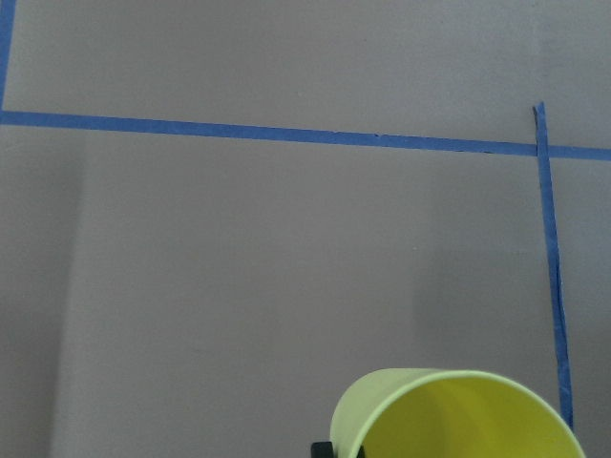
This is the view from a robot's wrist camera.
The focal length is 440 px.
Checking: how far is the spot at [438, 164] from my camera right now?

roughly 33.3 centimetres

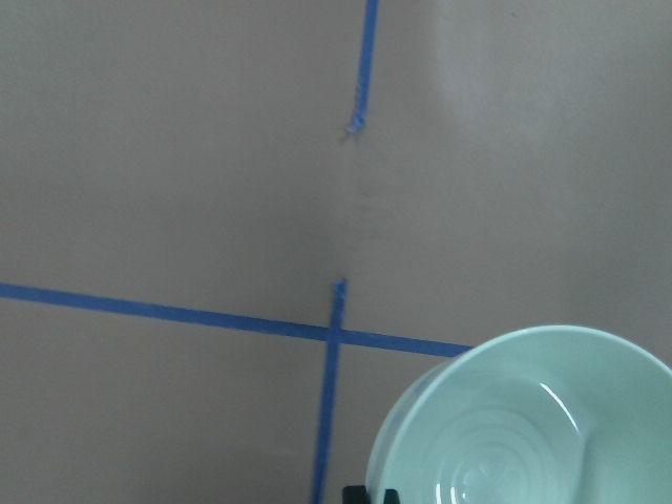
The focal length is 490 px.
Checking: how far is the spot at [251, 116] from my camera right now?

roughly 37.2 centimetres

